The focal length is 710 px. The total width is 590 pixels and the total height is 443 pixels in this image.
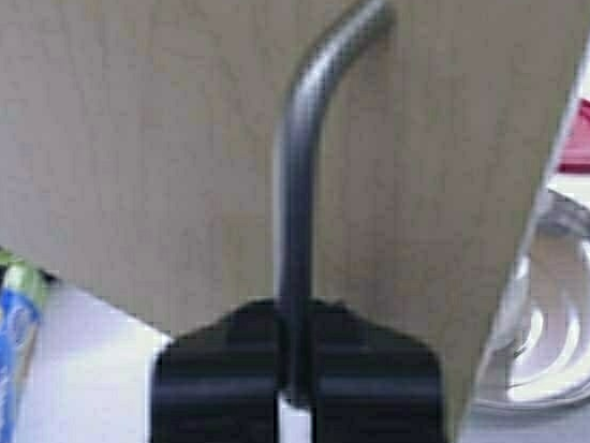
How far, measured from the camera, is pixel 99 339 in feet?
2.21

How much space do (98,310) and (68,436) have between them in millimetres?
137

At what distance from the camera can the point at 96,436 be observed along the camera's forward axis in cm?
59.9

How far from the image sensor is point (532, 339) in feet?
2.21

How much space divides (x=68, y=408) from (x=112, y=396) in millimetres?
37

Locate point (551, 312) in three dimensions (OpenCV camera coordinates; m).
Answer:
(0.253, 0.090, 0.697)

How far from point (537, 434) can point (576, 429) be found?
3.4 centimetres

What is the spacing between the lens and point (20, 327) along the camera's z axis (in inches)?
25.03

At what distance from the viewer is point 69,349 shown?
0.67m

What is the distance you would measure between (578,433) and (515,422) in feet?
0.17

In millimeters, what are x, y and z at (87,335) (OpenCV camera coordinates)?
(-196, 108, 679)

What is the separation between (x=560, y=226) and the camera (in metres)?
0.73

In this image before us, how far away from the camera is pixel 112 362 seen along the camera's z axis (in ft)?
2.15

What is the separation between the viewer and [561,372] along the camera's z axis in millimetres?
643

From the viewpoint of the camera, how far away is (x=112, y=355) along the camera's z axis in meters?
0.66

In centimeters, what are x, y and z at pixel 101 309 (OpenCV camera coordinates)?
(-18.9, 8.6, 70.1)
